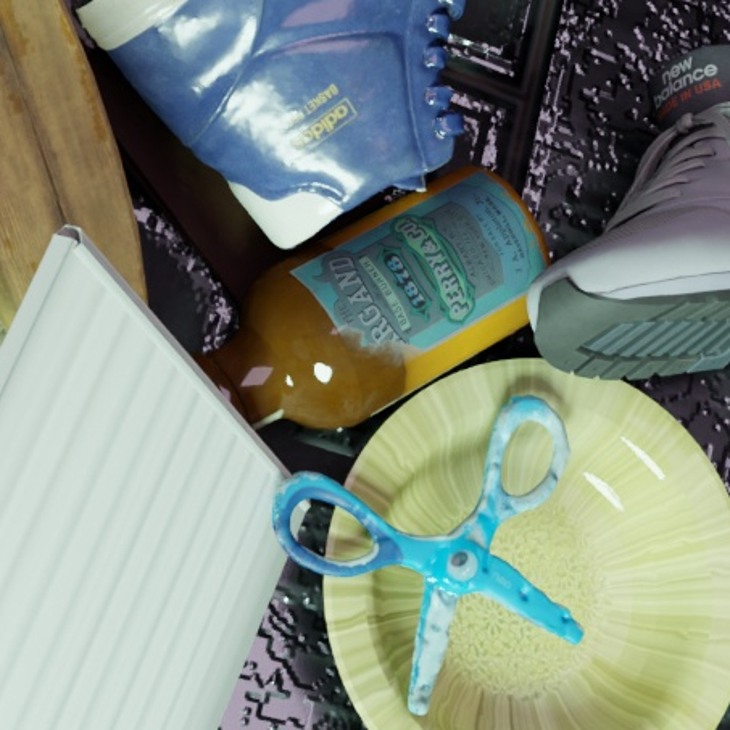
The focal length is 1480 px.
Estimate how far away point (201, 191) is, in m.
0.57
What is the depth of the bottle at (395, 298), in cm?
56.8
